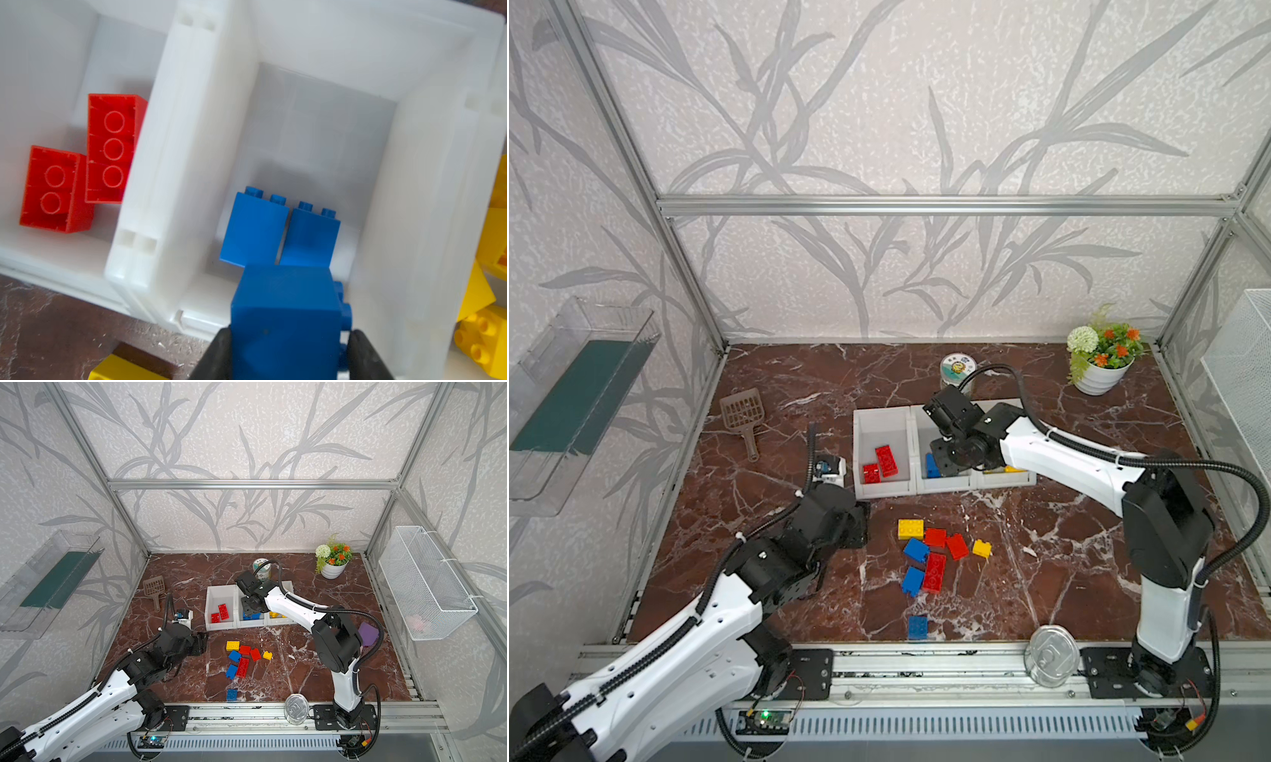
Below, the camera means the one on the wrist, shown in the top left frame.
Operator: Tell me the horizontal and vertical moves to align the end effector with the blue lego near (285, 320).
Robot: right by 0.0 inches, up by 0.5 inches
